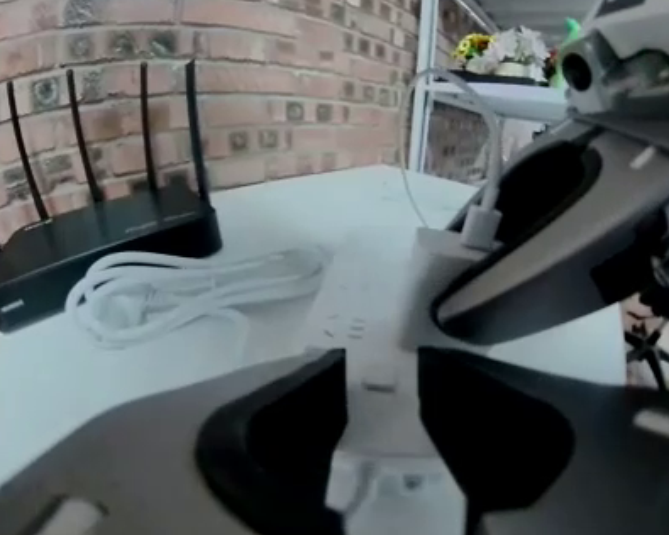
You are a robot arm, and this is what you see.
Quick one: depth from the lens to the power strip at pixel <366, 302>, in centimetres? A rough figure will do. 16 cm.
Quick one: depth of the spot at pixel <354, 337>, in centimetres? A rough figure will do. 13 cm.
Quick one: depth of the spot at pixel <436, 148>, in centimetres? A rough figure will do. 84 cm.
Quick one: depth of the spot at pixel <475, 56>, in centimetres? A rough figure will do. 51 cm.
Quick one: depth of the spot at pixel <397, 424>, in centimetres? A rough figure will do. 10 cm.
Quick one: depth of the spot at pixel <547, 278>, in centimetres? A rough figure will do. 6 cm.
